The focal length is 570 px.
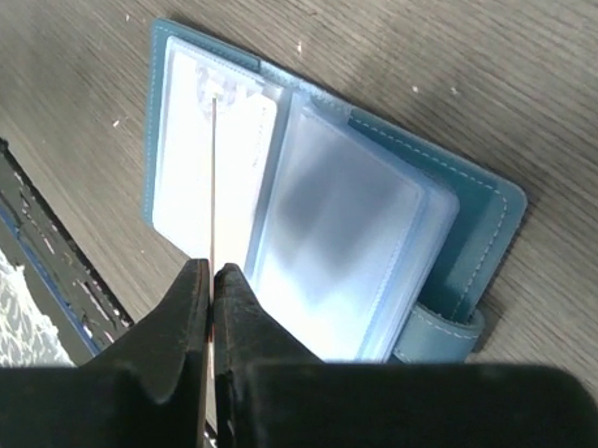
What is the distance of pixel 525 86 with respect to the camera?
0.487ft

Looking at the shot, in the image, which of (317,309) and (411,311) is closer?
(411,311)

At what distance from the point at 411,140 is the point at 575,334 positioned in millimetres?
68

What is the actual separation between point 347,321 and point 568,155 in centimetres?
8.2

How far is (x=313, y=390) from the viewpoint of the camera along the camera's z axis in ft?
0.110

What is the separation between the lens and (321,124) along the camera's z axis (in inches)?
7.21

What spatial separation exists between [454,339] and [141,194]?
180mm

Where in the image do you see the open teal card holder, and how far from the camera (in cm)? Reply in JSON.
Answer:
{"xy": [472, 225], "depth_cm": 16.5}

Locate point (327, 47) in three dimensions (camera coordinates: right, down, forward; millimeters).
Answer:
(9, -57, 183)

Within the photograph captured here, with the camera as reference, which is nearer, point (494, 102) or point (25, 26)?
point (494, 102)

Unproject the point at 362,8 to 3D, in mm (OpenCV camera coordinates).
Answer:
(19, -65, 170)

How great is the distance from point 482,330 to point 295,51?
0.352ft

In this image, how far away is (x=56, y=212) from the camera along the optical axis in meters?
0.370

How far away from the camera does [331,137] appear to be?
0.180 meters

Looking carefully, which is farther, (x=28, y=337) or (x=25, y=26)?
(x=28, y=337)

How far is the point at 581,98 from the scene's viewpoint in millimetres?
142

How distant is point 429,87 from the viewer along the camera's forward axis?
16.5 cm

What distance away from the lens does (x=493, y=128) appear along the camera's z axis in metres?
0.157
